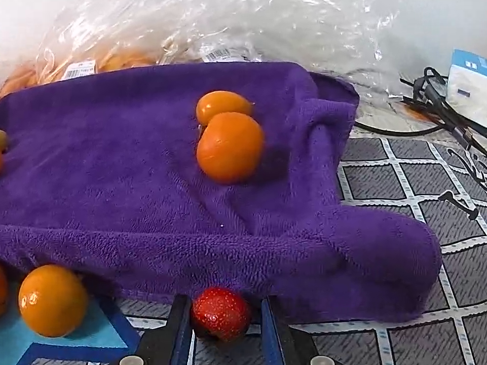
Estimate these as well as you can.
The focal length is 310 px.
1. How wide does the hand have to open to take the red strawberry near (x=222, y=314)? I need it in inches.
0.9
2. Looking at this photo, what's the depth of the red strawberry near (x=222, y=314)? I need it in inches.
4.2
